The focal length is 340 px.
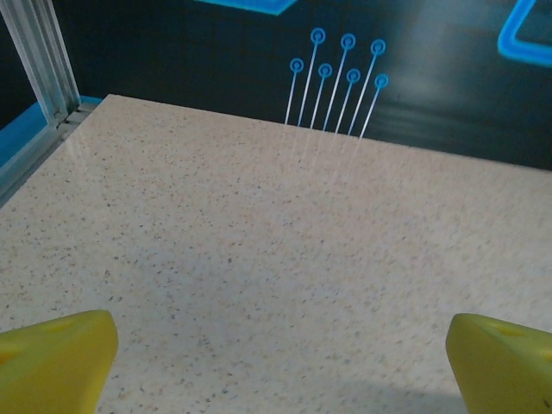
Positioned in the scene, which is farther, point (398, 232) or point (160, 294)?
point (398, 232)

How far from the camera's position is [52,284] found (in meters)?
0.269

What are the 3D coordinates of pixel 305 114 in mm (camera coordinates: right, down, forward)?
(42, -130, 472)

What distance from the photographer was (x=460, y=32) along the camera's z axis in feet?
1.260

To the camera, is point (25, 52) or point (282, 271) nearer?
point (282, 271)

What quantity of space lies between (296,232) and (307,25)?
246 mm

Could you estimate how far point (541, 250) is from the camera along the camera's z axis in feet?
1.238

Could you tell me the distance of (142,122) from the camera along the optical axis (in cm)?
44.1

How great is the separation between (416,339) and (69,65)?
1.742 feet

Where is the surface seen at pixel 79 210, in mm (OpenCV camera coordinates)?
(-191, 4, 324)

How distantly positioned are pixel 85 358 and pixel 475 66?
1.592ft

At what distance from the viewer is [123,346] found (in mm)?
244

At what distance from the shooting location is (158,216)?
334 mm

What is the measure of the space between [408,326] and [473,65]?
1.073 ft

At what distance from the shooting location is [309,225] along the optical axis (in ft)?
1.159

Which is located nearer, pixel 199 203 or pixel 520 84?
pixel 199 203

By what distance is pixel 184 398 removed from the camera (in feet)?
0.742

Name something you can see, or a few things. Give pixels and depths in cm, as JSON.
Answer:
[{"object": "table", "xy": [259, 241], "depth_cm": 32.9}, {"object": "dark back wall", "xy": [172, 52], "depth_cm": 43.0}]
